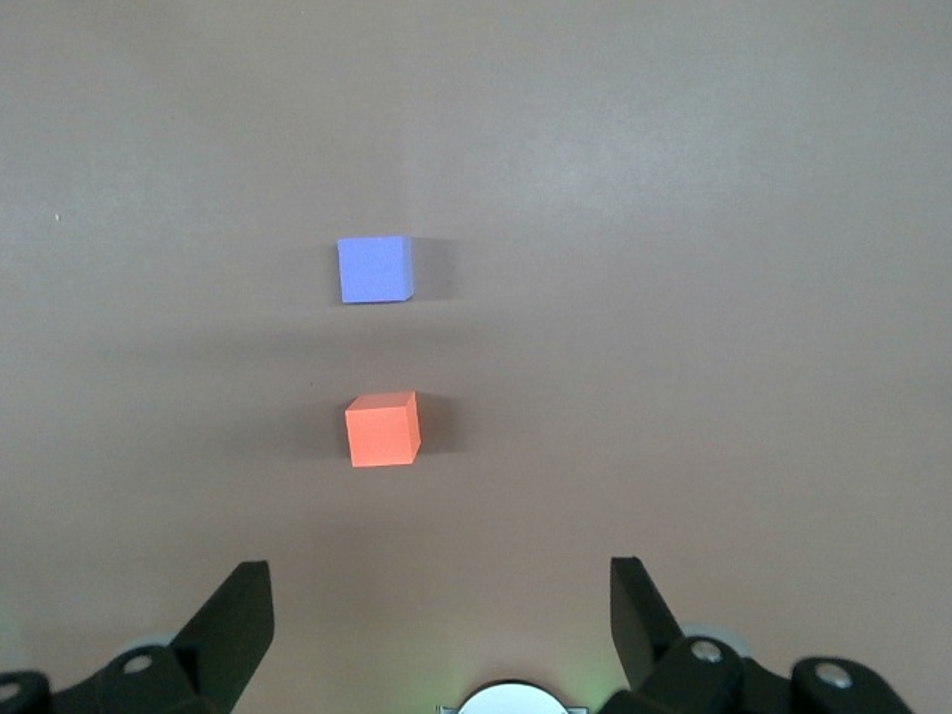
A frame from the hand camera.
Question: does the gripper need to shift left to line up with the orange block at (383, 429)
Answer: yes

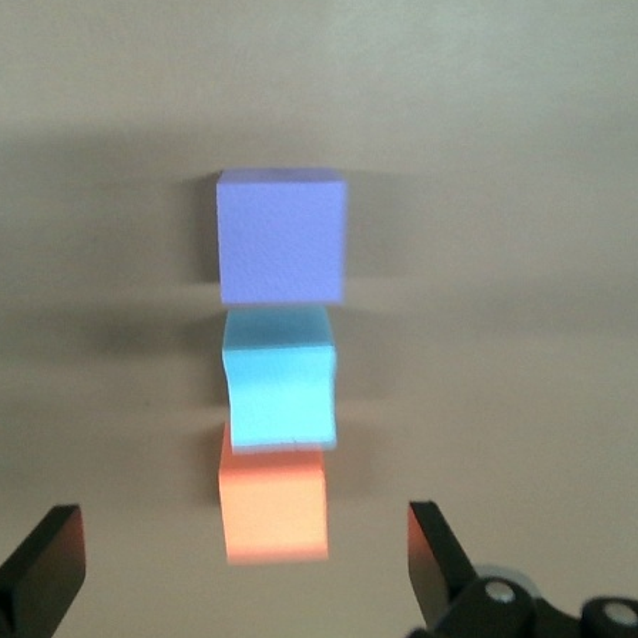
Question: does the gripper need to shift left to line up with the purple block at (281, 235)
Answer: no

